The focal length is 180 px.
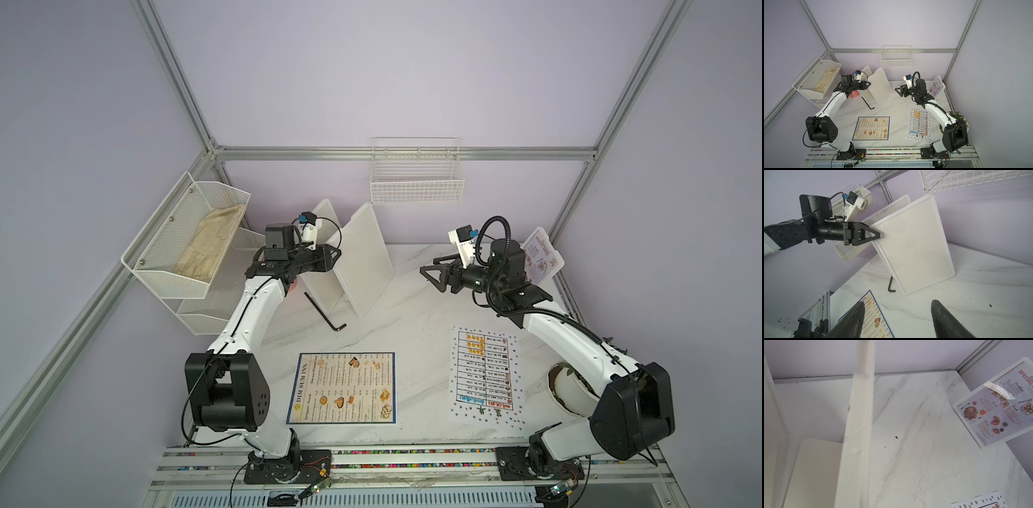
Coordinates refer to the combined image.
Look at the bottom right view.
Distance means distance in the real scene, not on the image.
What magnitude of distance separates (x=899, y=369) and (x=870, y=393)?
1.900 feet

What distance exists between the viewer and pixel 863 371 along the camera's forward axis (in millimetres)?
93

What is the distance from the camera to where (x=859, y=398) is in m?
0.083

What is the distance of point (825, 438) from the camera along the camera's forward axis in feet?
1.217

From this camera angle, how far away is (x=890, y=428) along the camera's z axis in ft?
1.620

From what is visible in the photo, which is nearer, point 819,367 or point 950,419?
point 819,367

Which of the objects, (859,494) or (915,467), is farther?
(915,467)

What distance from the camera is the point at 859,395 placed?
8.4 centimetres

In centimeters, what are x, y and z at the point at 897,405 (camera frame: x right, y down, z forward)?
(-0.7, -5.0, 55.0)

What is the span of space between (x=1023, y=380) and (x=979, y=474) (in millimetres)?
271

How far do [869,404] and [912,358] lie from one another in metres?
0.580

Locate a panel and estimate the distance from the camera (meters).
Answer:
(858,428), 0.075 meters

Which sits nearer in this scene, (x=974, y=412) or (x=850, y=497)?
(x=850, y=497)

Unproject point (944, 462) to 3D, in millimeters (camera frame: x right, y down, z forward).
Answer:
(114, 97, 548)

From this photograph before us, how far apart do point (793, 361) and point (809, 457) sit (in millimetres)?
204

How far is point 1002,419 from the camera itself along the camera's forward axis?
63.9 cm

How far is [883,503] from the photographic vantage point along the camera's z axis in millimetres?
387

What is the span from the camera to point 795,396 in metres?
0.372
